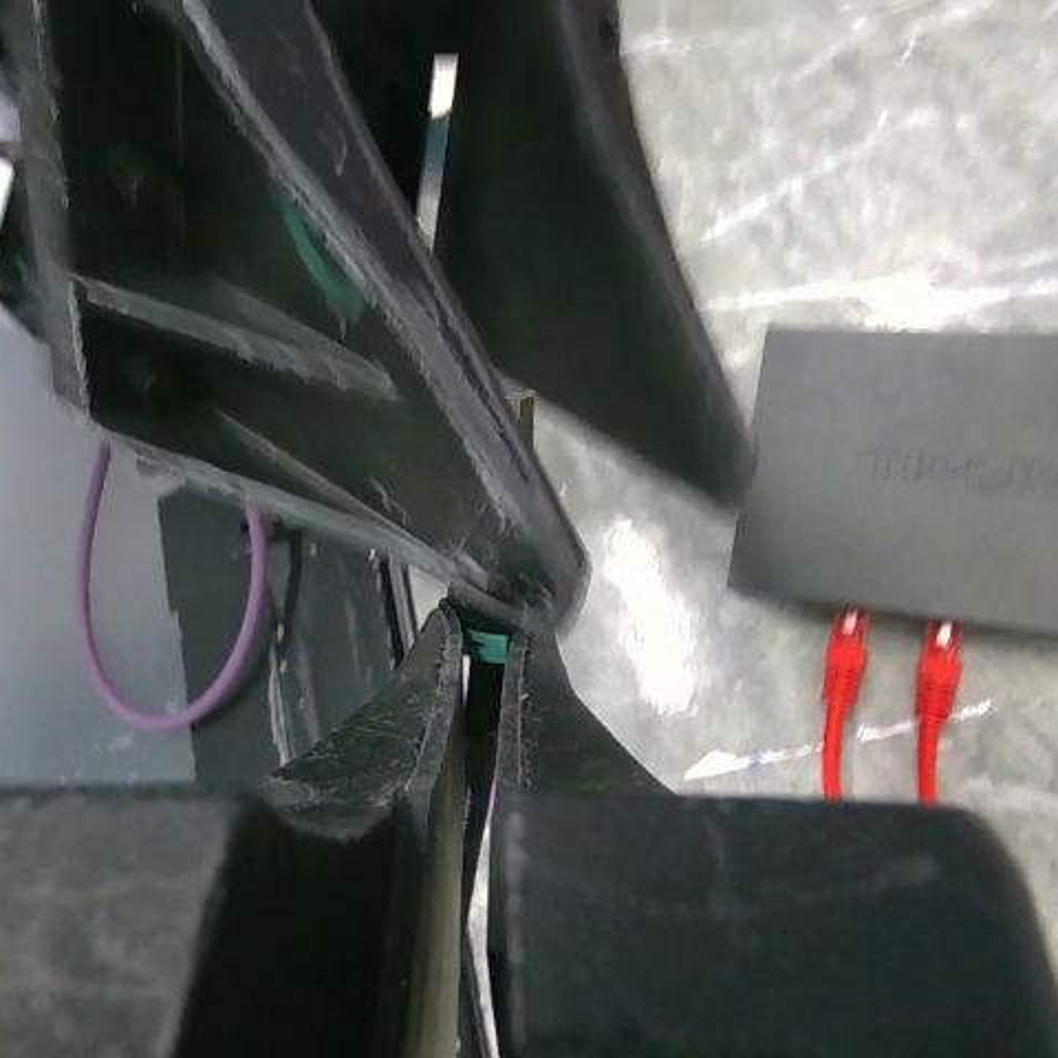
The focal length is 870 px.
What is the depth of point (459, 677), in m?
0.109
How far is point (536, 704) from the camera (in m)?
0.099
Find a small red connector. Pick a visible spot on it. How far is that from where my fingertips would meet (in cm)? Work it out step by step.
Where the fingertips would meet: pixel (490, 632), depth ≈ 14.9 cm
Small red connector: pixel (937, 671), depth ≈ 28.3 cm
Ahead = object depth − fingertip depth = 28.3 − 14.9 = 13.4 cm
Right of the fingertips ≈ 14.2 cm
Down from the fingertips ≈ 3.0 cm
Total distance = √(ahead² + right² + down²) = √(13.4² + 14.2² + 3.0²) = 19.8 cm
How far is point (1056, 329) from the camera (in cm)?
30.4
